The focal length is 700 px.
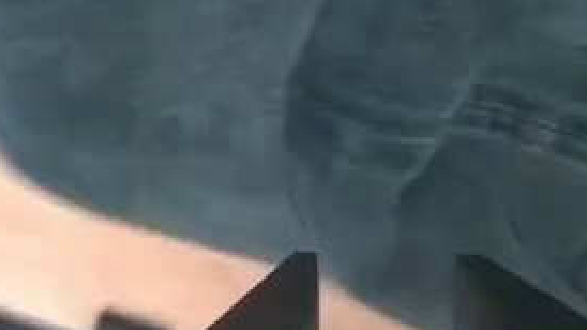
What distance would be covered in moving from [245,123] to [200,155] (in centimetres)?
1.9

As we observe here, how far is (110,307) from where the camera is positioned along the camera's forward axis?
254mm

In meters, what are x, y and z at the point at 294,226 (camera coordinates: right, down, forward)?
(0.001, 0.020, 0.226)

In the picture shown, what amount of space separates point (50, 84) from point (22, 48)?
1.3 centimetres

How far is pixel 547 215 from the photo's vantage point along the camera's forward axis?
0.706 ft

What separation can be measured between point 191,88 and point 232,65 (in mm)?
15

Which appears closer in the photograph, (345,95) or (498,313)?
(498,313)

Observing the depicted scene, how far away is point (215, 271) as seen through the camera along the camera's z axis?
243mm

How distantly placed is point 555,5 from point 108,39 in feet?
0.402

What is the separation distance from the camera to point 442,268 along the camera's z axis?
231 mm

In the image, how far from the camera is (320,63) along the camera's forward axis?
0.195 meters

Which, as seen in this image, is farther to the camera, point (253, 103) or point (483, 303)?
point (253, 103)

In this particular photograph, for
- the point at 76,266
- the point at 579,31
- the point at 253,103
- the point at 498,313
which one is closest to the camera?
the point at 498,313

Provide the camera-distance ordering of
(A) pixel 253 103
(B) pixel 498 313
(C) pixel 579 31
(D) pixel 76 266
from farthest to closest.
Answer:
(D) pixel 76 266, (A) pixel 253 103, (C) pixel 579 31, (B) pixel 498 313

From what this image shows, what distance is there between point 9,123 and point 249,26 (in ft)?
0.270

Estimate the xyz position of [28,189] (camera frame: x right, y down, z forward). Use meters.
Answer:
(-0.086, 0.008, 0.230)

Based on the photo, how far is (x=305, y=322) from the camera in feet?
0.265

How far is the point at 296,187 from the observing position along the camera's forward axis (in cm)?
21.8

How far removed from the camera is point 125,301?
0.252m

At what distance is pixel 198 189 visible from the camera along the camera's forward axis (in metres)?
0.223

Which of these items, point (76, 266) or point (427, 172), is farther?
point (76, 266)

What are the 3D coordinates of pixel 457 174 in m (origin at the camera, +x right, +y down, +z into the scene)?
(0.050, 0.003, 0.211)

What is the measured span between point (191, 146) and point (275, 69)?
0.037 m
